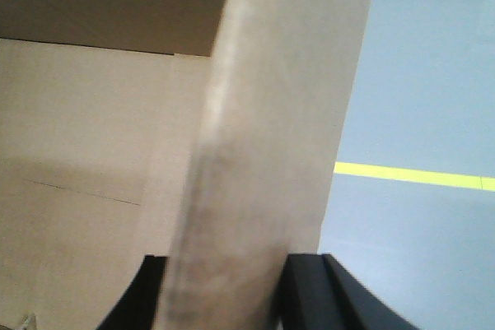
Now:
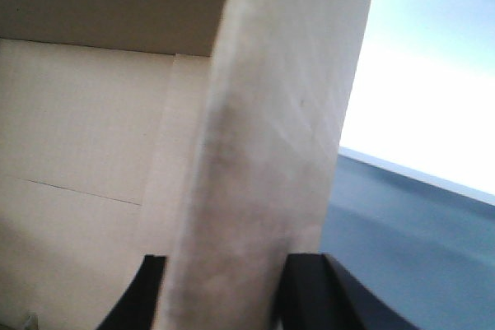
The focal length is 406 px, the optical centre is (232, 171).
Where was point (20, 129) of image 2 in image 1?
[23, 129]
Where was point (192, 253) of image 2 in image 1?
moved
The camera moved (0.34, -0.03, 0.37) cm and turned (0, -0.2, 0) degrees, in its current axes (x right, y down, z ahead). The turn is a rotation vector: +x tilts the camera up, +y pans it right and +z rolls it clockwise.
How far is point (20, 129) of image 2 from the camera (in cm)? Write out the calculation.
Match in image 1: (23, 129)
Lens distortion: small
Corrected for the turn = (23, 129) rotated by (0, 0.2, 0) degrees = (25, 129)
Shift in x = 25 - 20 = 5 px, too small to triangulate
Depth by eye ≈ 40.3 cm
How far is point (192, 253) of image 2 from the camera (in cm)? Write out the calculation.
Match in image 1: it moved, so can't triangulate
Depth by eye ≈ 6.8 cm
